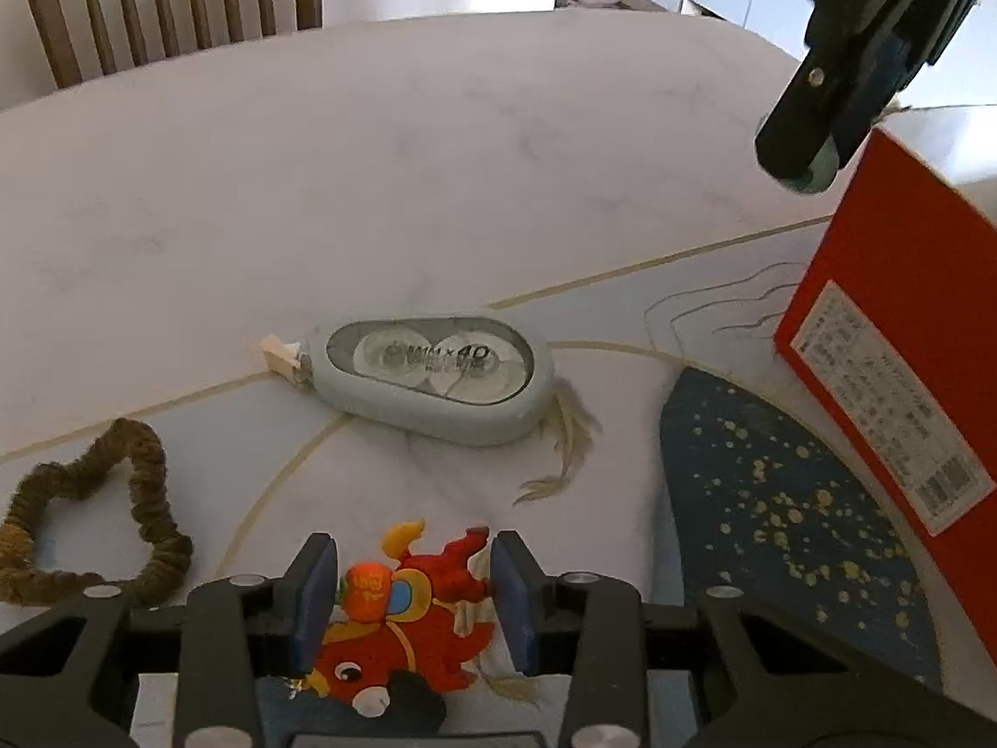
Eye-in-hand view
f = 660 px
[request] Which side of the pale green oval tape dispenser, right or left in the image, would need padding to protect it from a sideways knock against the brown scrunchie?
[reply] Left
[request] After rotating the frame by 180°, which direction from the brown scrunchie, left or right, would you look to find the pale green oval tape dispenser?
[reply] Left
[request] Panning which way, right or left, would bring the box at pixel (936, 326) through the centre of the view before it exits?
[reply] Right
